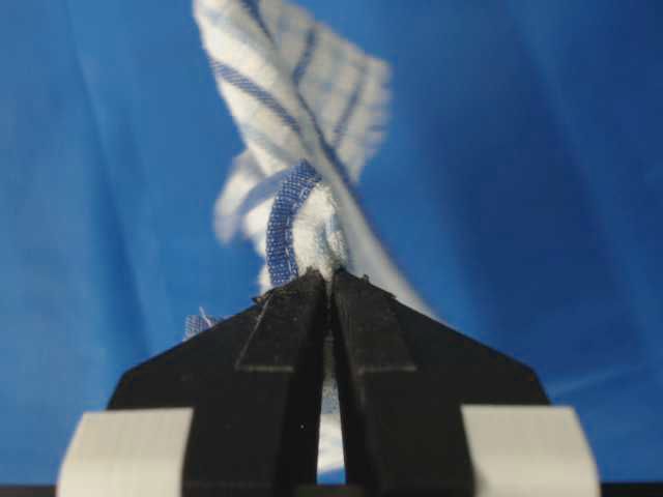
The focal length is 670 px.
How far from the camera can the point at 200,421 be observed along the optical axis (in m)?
0.079

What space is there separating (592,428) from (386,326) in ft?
0.999

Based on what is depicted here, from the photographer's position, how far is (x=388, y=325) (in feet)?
0.359

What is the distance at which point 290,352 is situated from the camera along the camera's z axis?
0.323ft

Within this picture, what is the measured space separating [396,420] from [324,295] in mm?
64

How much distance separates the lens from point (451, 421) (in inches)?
3.08

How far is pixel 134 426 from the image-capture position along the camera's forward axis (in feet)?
0.257

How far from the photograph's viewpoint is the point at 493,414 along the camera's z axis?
79 millimetres

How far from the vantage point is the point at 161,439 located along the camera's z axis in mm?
78

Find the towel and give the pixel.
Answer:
(301, 93)

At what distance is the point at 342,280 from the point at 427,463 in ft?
0.228

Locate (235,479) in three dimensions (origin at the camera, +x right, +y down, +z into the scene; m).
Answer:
(-0.011, 0.025, 0.077)

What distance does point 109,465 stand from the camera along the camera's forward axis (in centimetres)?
7.7

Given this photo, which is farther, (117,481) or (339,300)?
(339,300)

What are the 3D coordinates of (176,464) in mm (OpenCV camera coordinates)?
(-17, 24, 77)
